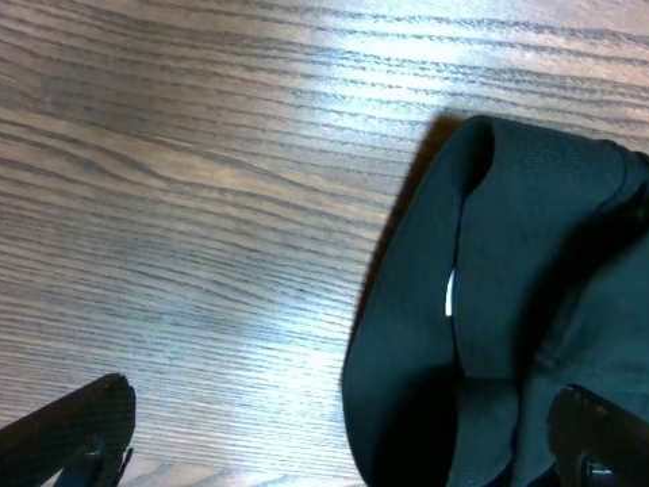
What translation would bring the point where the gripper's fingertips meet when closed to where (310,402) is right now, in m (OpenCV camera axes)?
(-0.011, 0.046, 0.127)

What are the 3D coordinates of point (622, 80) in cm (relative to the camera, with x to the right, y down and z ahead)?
(12.4, -6.8, 17.5)

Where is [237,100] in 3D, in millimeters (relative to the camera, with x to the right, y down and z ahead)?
(-33, -54, 167)

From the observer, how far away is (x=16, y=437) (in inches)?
2.62

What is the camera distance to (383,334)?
0.676ft

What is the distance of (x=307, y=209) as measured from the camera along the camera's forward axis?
0.185 metres

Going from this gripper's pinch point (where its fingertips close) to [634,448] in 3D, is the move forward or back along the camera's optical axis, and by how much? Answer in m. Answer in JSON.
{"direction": "back", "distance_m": 0.029}

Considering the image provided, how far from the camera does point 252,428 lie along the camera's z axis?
0.225 meters

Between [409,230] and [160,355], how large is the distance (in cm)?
12.7

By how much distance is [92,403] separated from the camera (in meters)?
0.083

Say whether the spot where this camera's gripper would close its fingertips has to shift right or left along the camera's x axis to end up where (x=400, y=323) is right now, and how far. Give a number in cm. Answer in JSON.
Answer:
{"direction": "right", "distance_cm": 3.2}

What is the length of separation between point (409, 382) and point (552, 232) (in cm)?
9.7

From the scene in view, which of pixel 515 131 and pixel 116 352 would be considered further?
pixel 116 352

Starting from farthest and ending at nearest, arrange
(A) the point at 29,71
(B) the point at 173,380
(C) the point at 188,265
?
(B) the point at 173,380
(C) the point at 188,265
(A) the point at 29,71

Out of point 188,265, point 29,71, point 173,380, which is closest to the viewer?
point 29,71

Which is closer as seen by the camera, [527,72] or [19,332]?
[527,72]

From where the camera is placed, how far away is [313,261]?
0.636 feet

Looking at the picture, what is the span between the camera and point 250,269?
193mm

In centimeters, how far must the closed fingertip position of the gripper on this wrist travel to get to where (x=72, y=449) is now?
5.0

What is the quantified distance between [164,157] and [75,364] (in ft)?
0.349

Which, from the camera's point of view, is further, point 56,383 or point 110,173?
point 56,383

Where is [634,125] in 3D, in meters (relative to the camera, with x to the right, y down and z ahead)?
(0.134, -0.051, 0.182)

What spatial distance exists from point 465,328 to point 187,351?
5.08 inches

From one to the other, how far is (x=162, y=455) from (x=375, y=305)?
13.5cm

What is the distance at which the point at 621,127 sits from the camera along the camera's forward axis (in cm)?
18.2

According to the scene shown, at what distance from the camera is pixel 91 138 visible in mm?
168
